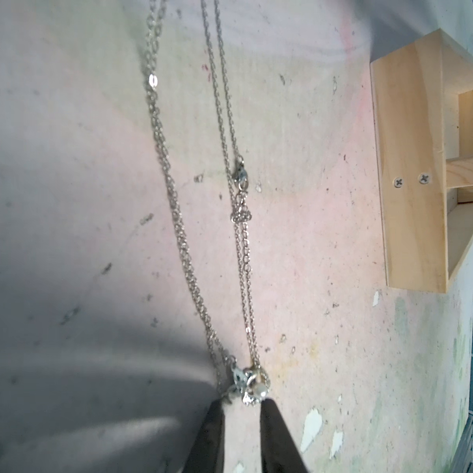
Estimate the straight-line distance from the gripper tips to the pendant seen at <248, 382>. My estimate: 1.3 centimetres.
